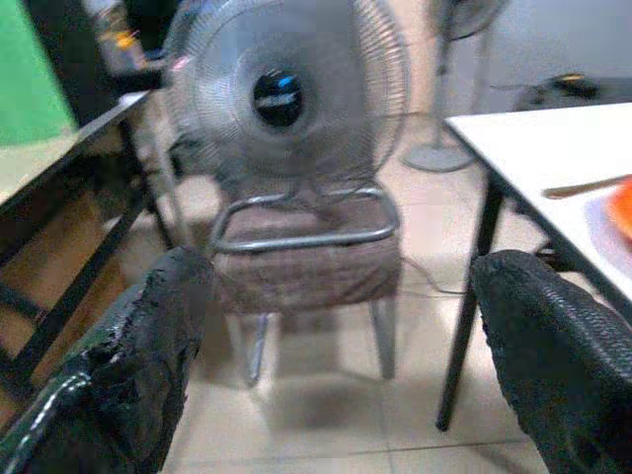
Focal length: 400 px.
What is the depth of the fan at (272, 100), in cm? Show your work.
True size: about 43.5 cm
Edge pixels: (169, 100), (408, 100)
Apparent size = 408 - 169 = 239 px
Distance from the camera = focal length * true size / apparent size = 400 * 43.5 / 239 = 72.8 cm
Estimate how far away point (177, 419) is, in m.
0.08
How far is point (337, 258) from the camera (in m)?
0.77
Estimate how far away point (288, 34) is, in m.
0.65
